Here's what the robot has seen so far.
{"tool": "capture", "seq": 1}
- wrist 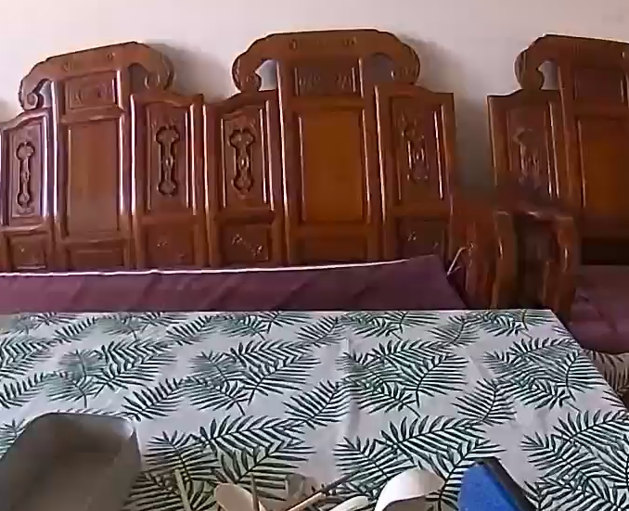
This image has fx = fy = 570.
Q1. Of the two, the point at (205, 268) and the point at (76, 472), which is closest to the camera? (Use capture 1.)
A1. the point at (76, 472)

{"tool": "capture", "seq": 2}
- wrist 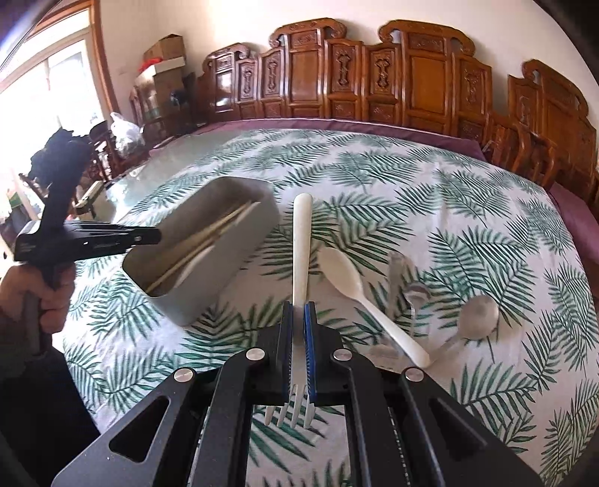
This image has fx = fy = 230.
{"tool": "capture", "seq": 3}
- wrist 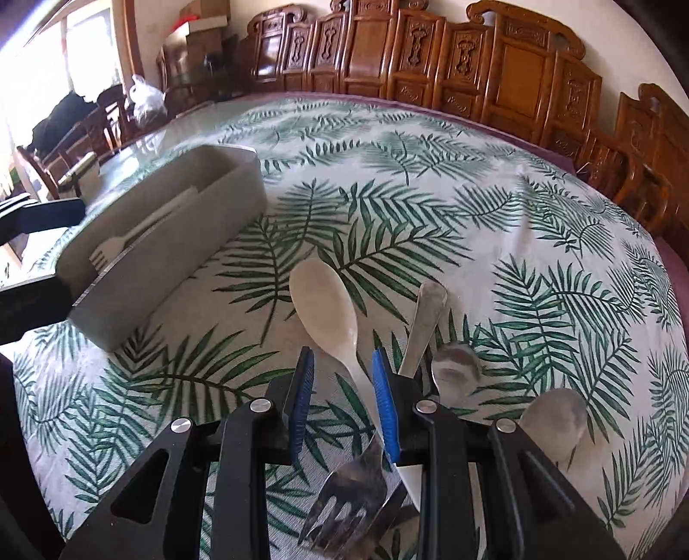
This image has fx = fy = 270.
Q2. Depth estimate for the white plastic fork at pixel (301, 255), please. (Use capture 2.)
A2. around 0.14 meters

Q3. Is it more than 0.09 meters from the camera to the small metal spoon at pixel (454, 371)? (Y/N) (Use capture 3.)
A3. Y

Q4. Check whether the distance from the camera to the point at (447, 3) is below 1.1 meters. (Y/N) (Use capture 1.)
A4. N

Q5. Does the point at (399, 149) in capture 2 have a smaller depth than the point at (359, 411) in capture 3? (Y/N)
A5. N

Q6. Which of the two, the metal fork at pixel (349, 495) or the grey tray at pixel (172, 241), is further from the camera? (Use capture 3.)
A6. the grey tray

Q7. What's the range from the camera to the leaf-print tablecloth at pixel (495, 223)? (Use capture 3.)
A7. around 0.22 meters

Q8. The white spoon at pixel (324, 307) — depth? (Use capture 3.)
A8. around 0.15 meters

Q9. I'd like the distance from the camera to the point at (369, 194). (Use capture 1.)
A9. around 1.55 meters

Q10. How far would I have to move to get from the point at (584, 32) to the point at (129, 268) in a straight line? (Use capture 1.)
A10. around 1.54 meters

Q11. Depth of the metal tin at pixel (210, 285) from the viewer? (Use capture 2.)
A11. around 0.23 meters

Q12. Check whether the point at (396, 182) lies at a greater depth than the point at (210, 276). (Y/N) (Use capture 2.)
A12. Y

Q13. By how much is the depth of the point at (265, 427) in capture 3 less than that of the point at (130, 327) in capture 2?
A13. 0.15 meters

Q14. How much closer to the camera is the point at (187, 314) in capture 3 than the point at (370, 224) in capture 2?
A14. 0.13 meters

